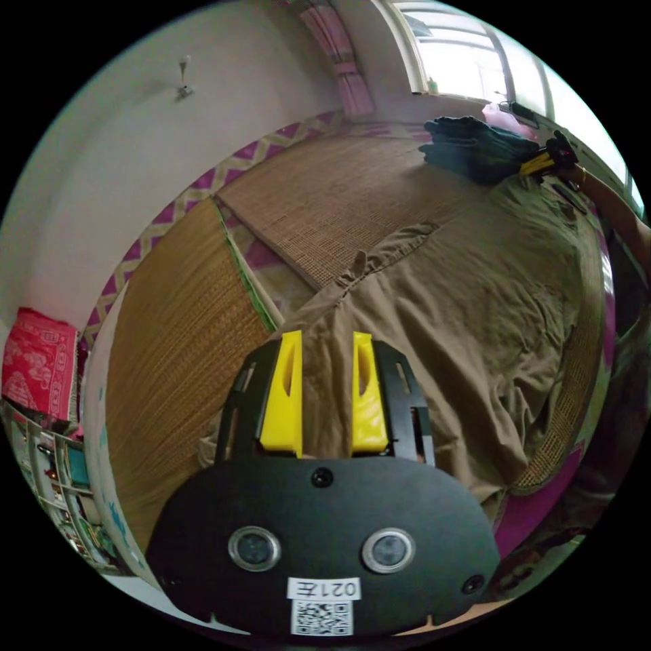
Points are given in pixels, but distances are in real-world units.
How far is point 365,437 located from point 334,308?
0.217 m

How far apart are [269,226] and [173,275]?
451 mm

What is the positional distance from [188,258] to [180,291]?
200 millimetres

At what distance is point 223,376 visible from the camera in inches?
12.61

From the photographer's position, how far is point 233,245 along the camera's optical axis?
0.532 metres

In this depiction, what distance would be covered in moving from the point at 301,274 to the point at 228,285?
20.1 centimetres

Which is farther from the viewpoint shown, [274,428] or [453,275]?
[453,275]

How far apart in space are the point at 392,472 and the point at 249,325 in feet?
1.162

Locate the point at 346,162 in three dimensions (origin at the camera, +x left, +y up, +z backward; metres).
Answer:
(-0.069, 0.711, -0.623)

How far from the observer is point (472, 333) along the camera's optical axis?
224 millimetres

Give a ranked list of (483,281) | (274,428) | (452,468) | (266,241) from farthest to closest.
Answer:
1. (266,241)
2. (483,281)
3. (452,468)
4. (274,428)

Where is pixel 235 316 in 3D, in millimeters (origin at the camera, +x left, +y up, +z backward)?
(199, 31, -377)

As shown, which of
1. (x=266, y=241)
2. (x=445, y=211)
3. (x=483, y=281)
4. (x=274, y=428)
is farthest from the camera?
(x=266, y=241)

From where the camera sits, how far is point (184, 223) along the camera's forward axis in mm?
911

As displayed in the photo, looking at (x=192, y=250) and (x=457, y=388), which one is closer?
(x=457, y=388)

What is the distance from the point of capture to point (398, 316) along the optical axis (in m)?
0.261

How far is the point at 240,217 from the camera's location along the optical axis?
2.112 ft

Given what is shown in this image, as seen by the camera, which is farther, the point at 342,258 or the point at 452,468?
the point at 342,258

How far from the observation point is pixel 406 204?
400 millimetres

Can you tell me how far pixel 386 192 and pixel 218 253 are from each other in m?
0.547

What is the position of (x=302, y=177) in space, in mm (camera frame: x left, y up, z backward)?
(114, 649, -653)

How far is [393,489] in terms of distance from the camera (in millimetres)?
41

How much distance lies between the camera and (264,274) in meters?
0.443
